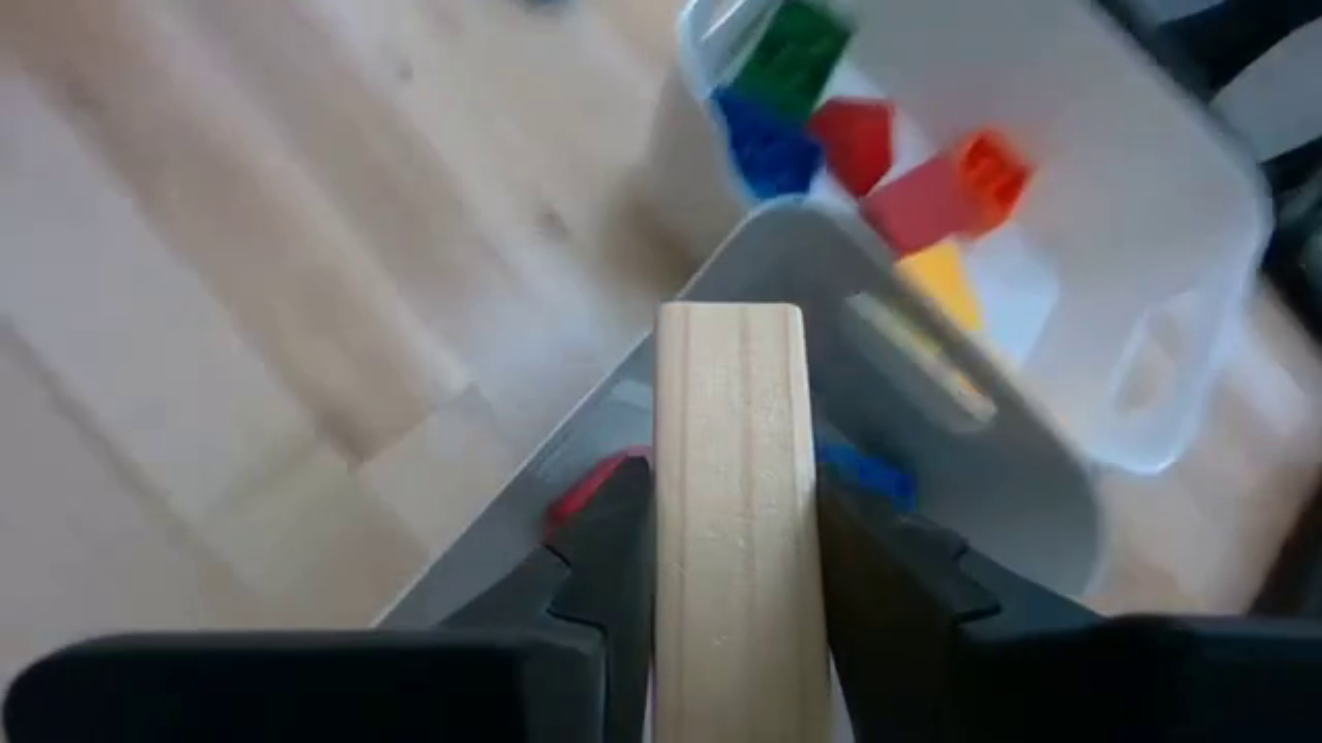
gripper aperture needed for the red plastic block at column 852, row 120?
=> My estimate is 2.8 cm.
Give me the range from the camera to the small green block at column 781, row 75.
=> 25.4 cm, roughly.
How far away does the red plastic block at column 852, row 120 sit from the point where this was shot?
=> It's 26.0 cm away.
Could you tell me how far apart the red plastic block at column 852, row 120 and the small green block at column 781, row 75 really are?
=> The distance is about 3.3 cm.
